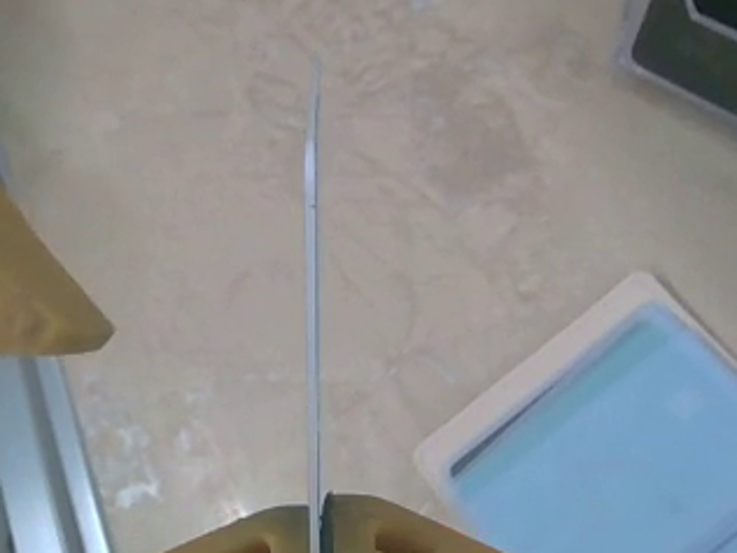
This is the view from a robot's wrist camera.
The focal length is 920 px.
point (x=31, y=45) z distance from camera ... 0.475 meters.
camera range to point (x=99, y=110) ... 0.442 meters.
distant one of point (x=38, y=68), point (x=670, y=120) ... Point (x=38, y=68).
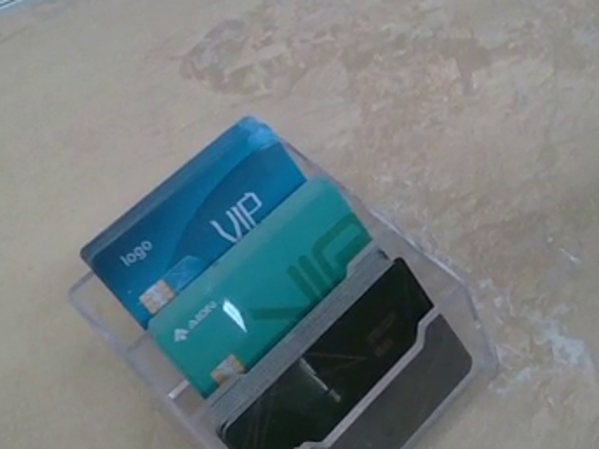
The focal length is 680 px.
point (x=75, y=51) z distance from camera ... 0.447 meters.
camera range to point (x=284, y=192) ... 0.268 meters.
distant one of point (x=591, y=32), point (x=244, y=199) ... Point (x=591, y=32).
